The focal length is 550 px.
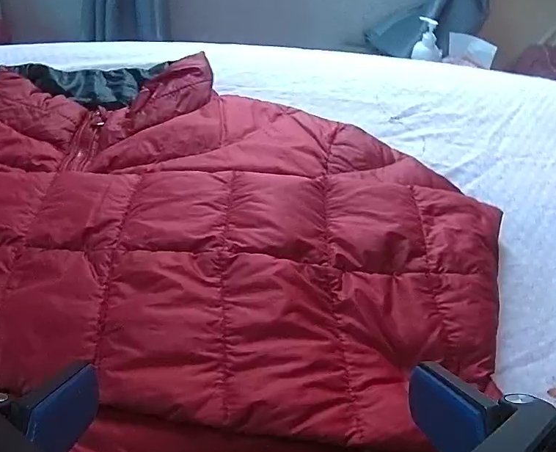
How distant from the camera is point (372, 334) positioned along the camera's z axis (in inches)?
9.83

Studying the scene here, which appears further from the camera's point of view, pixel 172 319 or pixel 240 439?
pixel 172 319

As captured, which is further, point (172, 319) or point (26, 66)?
point (26, 66)

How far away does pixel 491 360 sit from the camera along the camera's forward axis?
24.0 cm

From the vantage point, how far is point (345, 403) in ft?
0.71

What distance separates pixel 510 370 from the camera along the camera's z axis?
10.30 inches

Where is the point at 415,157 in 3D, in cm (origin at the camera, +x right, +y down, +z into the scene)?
(10.4, -5.2, 40.3)

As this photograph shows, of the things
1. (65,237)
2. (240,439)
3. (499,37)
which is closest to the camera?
(240,439)

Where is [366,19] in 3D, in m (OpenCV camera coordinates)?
(0.242, -0.558, 1.391)

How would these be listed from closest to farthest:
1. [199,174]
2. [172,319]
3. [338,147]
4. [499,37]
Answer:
[172,319]
[199,174]
[338,147]
[499,37]

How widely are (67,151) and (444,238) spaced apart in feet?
0.83

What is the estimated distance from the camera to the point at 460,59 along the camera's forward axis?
123.5 centimetres

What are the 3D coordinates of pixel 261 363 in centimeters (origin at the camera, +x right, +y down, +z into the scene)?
(-0.7, 5.8, 22.6)

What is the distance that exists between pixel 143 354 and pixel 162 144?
0.17 metres

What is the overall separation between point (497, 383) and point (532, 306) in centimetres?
6.5

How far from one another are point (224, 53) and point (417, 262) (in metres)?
0.33

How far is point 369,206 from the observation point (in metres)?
0.31

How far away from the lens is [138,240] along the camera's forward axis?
0.27 m

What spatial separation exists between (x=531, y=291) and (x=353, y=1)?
4.037 feet

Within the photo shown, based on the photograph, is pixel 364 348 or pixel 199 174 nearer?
pixel 364 348

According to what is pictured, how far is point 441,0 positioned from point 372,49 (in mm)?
249

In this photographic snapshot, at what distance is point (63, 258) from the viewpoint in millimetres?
263

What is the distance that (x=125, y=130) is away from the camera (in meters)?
0.37
